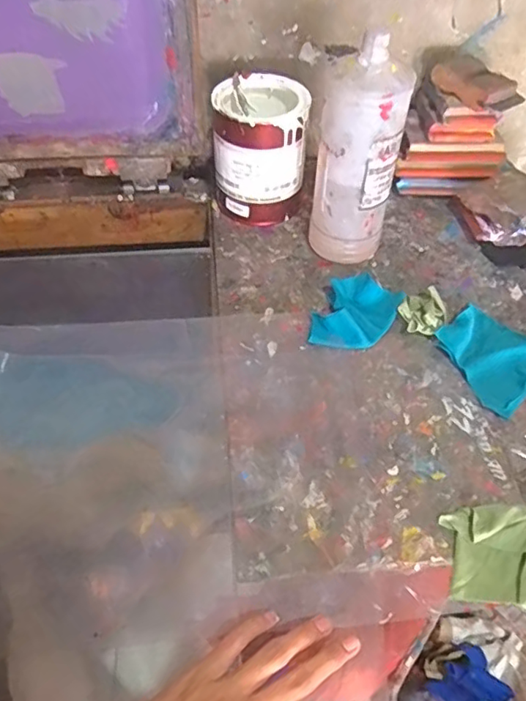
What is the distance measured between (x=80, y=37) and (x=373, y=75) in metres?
0.298

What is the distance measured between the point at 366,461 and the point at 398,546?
0.075 m

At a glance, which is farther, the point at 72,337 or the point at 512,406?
the point at 72,337

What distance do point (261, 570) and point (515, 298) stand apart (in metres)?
0.407

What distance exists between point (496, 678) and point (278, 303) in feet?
2.185

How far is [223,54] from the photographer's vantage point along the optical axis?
669 mm

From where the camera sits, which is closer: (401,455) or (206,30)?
(401,455)

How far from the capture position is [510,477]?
0.477 m

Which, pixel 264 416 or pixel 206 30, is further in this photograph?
pixel 206 30

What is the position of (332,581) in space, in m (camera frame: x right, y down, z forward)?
(0.054, 0.178, 0.425)

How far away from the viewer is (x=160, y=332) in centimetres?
57.2

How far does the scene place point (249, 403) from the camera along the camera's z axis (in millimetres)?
521

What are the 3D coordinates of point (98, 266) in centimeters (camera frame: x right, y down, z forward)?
(-19.1, -9.7, 64.2)

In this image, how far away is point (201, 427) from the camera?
0.505m

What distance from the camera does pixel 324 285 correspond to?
620 mm

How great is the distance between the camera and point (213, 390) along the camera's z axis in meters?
0.528

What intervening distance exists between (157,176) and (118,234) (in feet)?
0.336

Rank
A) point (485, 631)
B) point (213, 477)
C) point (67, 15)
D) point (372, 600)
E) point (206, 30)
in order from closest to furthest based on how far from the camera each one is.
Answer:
1. point (372, 600)
2. point (213, 477)
3. point (67, 15)
4. point (206, 30)
5. point (485, 631)

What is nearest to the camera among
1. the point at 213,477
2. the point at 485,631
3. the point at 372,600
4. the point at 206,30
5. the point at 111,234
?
the point at 372,600

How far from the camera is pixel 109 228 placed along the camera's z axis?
748 mm

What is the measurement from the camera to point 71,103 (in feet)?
2.013

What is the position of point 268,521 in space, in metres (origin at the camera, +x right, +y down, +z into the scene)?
(0.005, 0.139, 0.451)

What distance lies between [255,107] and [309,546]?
492mm
